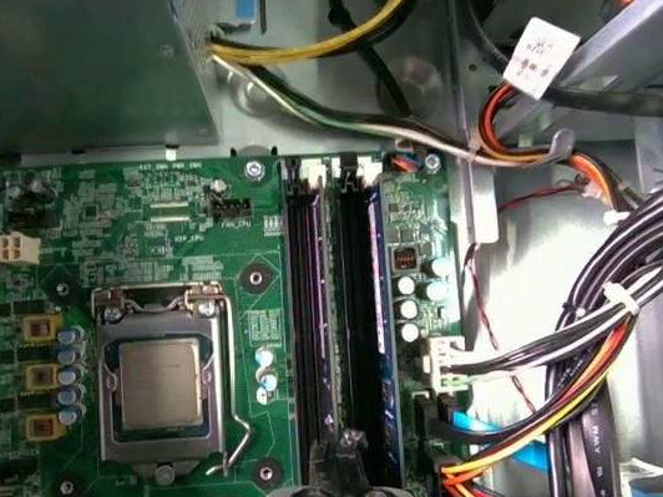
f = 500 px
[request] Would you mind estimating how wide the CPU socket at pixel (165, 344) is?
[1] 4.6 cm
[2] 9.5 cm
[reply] [1]
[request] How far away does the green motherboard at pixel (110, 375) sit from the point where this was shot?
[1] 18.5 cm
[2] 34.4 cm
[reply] [1]
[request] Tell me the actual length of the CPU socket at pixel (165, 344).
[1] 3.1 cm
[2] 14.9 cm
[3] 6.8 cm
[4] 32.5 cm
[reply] [3]
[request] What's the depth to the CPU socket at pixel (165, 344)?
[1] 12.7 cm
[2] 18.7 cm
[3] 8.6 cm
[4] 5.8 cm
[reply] [2]
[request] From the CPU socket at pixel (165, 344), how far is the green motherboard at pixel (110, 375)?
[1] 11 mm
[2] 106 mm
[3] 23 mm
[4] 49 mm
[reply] [3]
